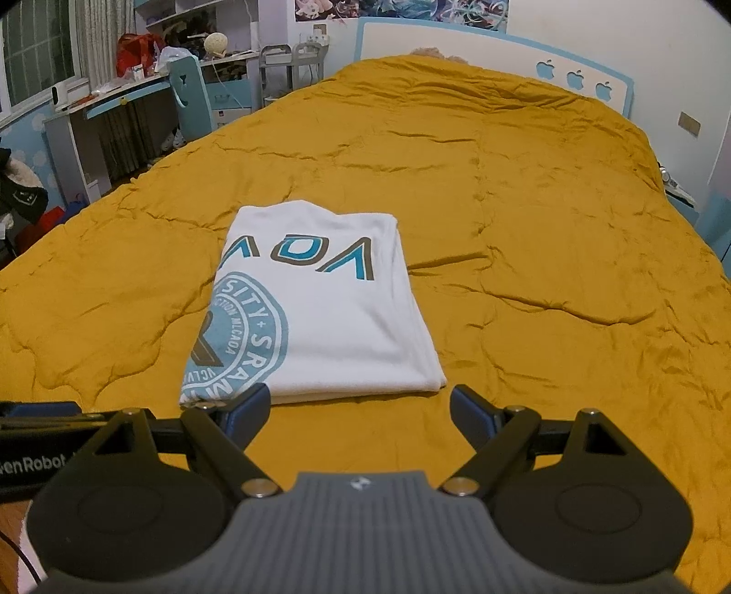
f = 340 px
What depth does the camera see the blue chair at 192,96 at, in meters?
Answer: 1.117
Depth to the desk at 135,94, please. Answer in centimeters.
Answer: 148.6
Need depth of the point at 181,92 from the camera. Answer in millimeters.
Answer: 1153
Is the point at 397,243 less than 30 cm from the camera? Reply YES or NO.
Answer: NO
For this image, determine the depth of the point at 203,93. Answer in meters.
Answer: 1.043
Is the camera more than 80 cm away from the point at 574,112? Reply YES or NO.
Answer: YES
